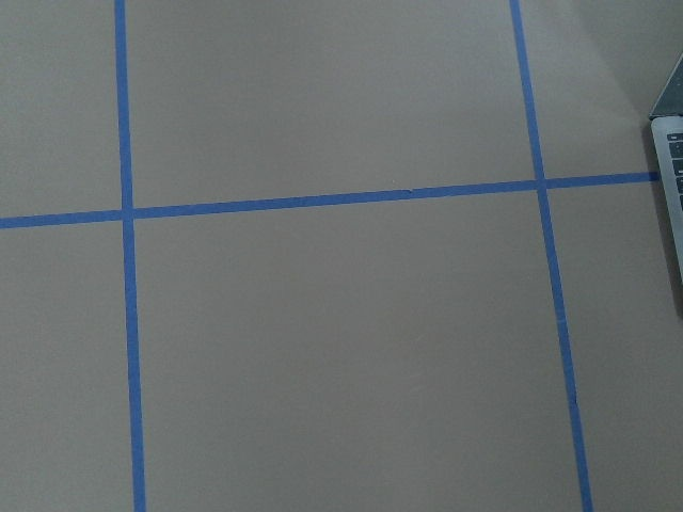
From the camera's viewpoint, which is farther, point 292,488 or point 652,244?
point 652,244

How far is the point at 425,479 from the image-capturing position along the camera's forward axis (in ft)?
1.499

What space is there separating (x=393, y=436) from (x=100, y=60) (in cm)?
45.8

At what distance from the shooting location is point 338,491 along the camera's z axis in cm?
45.0

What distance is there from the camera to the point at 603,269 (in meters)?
0.494

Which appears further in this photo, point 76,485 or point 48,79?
point 48,79

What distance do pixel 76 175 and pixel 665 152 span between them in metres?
0.585

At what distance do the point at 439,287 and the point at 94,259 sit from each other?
1.067 feet

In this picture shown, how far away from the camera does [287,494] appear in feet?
1.464

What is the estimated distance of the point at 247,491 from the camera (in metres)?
0.444

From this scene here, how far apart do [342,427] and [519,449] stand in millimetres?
169

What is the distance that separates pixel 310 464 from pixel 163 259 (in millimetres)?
232

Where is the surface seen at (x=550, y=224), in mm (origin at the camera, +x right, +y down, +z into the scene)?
(209, -34, 496)

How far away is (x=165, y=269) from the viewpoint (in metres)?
0.463

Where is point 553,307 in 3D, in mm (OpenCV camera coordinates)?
(208, 49, 486)

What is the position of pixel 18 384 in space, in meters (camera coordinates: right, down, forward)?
(-0.288, 0.113, 0.440)

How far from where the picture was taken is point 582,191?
0.503 meters

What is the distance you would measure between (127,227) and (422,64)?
333mm

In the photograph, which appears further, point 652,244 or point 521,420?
point 652,244

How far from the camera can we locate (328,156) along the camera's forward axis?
19.21 inches

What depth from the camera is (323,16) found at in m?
0.505
